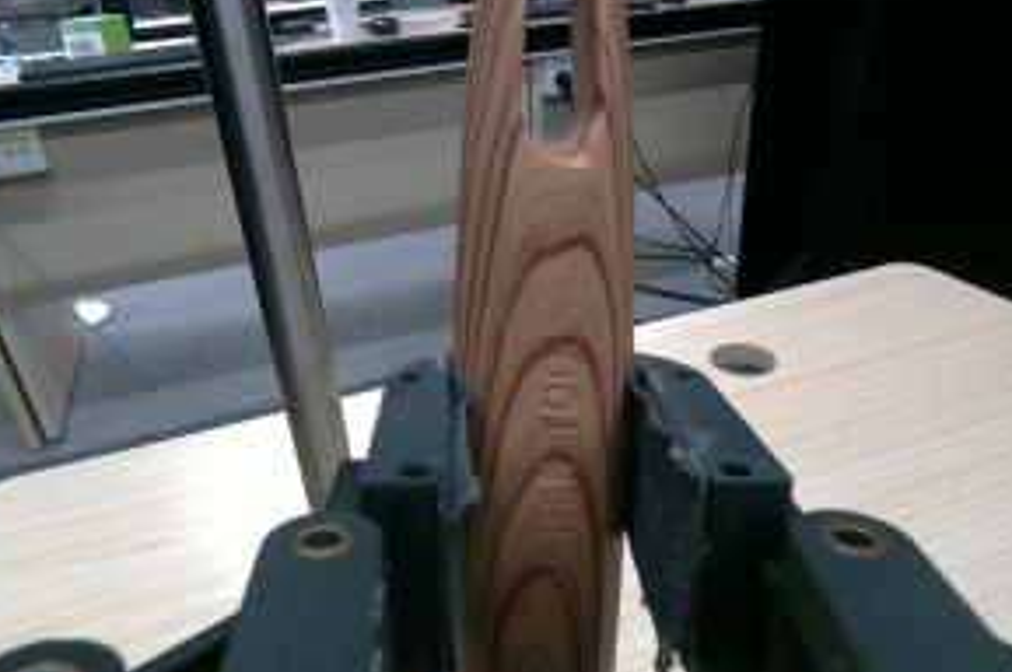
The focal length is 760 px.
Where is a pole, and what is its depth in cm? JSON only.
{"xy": [264, 208], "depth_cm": 18.9}
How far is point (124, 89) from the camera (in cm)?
97.9
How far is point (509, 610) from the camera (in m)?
0.104
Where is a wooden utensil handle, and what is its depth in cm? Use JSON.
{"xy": [544, 379], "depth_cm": 9.6}
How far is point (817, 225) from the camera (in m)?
1.417
